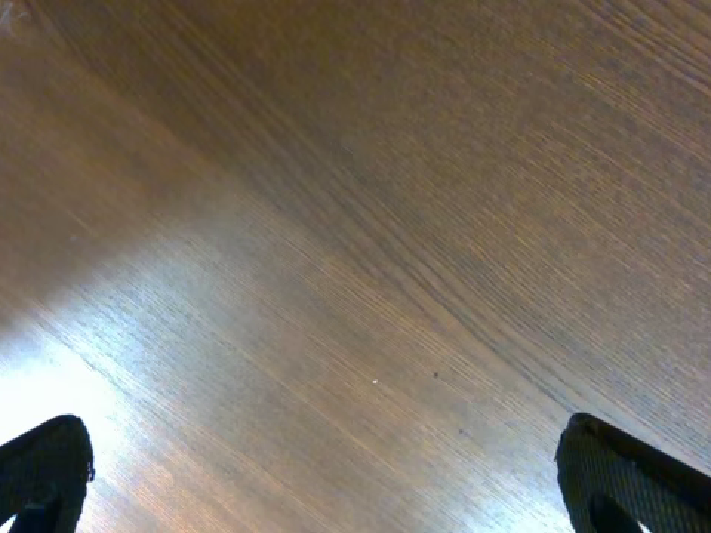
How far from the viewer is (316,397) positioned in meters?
0.321

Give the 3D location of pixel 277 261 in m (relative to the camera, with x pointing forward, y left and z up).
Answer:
(0.301, 0.049, 0.003)

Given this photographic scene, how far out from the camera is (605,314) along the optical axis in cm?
26.3

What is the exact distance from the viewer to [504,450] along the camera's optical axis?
0.298 m

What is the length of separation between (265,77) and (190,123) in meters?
0.057

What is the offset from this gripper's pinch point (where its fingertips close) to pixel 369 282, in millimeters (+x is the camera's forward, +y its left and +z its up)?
(195, -14, 25)

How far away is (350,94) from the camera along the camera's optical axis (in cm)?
26.4

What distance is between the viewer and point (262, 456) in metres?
0.347

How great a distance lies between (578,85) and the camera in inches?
9.35

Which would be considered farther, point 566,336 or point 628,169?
point 566,336

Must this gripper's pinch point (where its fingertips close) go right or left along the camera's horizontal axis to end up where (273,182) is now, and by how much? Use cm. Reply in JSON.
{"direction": "left", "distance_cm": 4.4}

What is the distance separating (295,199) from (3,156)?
229mm

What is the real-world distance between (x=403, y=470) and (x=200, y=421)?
0.501ft

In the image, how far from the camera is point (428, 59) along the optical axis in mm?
250

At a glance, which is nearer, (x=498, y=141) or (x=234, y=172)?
(x=498, y=141)

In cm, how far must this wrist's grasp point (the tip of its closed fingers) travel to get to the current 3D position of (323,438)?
24.9

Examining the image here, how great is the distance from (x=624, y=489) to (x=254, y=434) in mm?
303

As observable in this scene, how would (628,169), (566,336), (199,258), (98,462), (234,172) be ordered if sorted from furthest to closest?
(98,462)
(199,258)
(234,172)
(566,336)
(628,169)

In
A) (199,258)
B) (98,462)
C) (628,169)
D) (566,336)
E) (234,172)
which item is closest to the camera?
(628,169)

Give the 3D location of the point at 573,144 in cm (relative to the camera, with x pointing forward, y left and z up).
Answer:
(24.5, -10.8, 6.1)

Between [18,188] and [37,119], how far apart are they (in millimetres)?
57

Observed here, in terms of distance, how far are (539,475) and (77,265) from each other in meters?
0.345

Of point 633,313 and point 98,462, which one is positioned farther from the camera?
point 98,462

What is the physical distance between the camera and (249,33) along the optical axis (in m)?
0.268

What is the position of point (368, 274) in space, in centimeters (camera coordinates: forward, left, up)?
(28.9, -0.7, -0.5)

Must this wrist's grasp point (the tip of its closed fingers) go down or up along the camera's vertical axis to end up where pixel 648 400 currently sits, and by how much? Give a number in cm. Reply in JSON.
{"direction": "down", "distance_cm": 3.9}

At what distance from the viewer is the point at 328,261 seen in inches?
11.53
